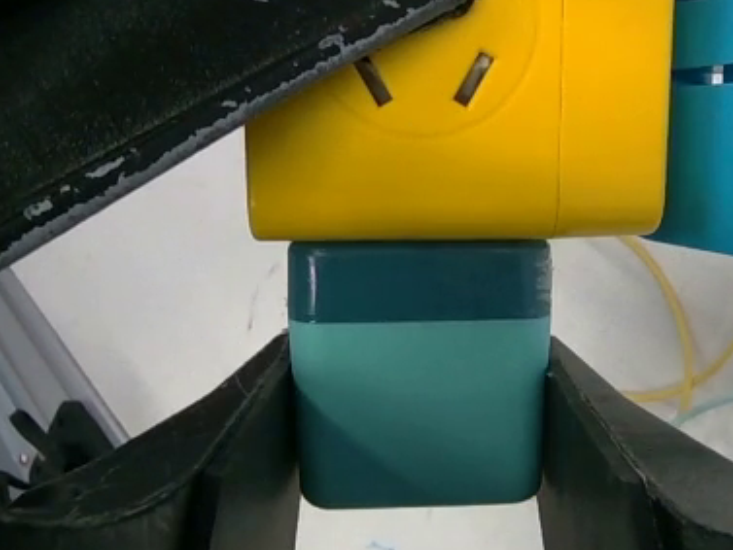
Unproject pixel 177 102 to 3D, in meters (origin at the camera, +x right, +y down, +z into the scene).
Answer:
(-0.021, -0.019, 0.086)

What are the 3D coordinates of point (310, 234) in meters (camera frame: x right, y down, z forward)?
(-0.008, -0.006, 0.110)

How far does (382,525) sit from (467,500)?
0.801 ft

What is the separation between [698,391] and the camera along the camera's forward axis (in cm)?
27.0

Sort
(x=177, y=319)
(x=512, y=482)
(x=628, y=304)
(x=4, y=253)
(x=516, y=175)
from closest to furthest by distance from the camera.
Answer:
(x=4, y=253), (x=516, y=175), (x=512, y=482), (x=628, y=304), (x=177, y=319)

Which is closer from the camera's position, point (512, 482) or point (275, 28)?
point (275, 28)

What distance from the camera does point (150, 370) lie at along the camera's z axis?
1.583 ft

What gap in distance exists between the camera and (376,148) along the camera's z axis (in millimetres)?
104

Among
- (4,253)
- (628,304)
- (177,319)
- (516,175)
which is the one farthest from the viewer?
(177,319)

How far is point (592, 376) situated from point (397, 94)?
5.2cm

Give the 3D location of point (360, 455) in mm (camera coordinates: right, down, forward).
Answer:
(-1, 29, 122)

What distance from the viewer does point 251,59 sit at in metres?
0.088

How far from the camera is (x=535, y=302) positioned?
0.117 meters

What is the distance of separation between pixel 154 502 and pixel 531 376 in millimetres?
66

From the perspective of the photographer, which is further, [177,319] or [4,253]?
[177,319]

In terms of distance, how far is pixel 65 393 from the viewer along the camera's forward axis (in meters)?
0.534

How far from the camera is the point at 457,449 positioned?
0.398ft

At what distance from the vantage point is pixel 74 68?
3.27 inches

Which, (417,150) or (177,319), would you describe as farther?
(177,319)

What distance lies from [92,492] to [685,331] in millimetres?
245

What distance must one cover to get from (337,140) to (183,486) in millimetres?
49

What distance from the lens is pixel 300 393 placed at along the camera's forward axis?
12.2 centimetres

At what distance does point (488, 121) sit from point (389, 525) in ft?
0.935
